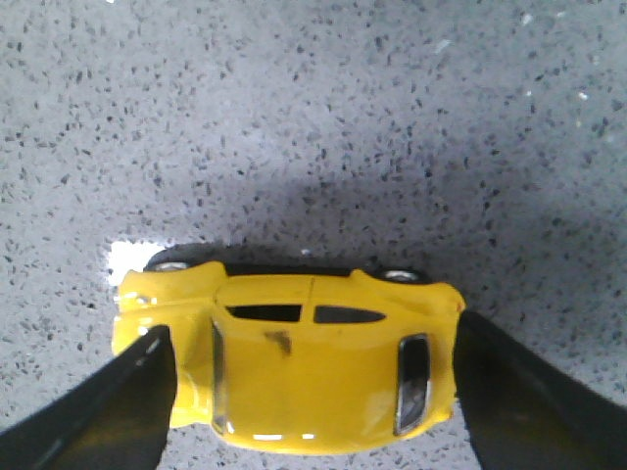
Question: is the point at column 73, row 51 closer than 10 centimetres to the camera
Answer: No.

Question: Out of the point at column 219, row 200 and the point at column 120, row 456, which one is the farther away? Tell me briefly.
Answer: That would be the point at column 219, row 200.

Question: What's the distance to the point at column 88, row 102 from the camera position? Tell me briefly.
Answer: It's about 14.8 centimetres away.

